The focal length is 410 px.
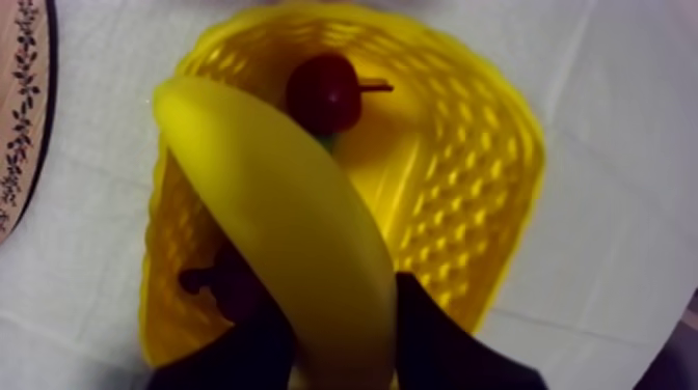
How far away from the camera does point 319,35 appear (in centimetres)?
17.3

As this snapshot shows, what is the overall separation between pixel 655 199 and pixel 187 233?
0.445m

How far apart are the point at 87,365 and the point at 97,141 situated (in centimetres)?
20.0

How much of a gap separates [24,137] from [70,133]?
1.37 inches

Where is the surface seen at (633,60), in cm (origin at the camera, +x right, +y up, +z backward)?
(25.2, 12.6, -29.6)

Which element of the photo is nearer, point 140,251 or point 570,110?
point 140,251

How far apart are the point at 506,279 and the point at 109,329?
33.7 cm

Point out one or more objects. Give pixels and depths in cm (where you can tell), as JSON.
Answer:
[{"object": "open basket", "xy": [500, 156], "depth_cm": 21.5}, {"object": "small red fruit", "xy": [321, 92], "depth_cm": 21.1}, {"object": "banana", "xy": [282, 218]}]

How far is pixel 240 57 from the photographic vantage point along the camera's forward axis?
0.165m

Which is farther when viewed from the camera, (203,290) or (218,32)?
(203,290)

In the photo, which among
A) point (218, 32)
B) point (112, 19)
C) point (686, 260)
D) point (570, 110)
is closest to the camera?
point (218, 32)

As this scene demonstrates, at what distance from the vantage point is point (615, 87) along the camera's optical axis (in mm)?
300

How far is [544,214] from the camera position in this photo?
32.1cm

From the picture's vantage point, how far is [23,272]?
9.18 inches

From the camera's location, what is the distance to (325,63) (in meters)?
0.212

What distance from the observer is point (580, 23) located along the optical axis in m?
0.272

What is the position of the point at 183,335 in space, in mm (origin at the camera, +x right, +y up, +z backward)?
(-97, -77, -198)

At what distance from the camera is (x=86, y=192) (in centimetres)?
23.1
